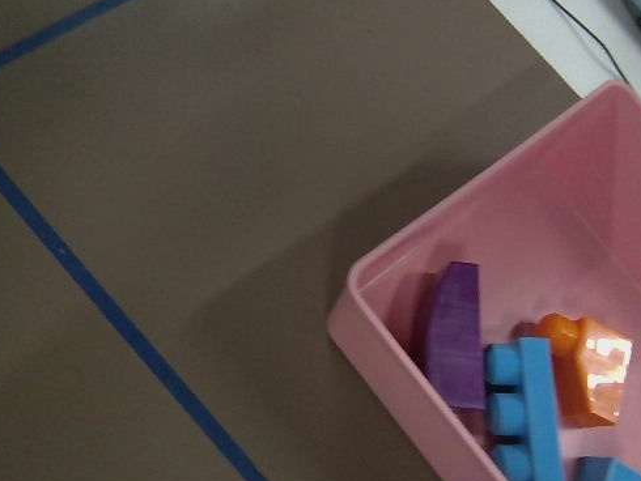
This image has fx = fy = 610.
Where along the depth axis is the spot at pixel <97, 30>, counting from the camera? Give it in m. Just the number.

0.414

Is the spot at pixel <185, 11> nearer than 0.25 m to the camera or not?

No.

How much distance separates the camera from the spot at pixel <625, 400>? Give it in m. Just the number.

0.398

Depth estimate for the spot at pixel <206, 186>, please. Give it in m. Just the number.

0.389

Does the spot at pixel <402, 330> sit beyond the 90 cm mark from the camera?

No.

